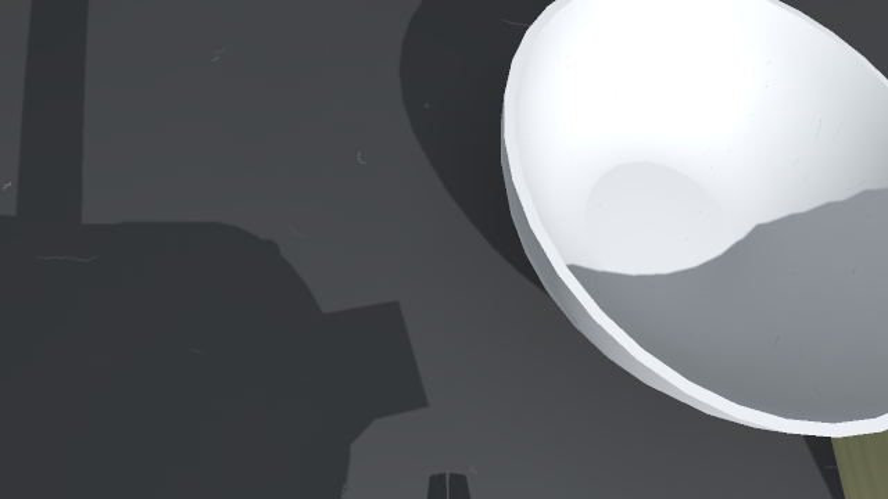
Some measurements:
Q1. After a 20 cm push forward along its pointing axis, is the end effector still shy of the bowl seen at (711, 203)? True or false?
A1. False.

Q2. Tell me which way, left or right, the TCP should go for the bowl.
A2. That's right.

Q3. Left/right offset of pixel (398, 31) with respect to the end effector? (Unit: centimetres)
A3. I'd say 1.4 cm left.

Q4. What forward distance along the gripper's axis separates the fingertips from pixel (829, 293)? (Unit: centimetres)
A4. I'd say 6.5 cm.

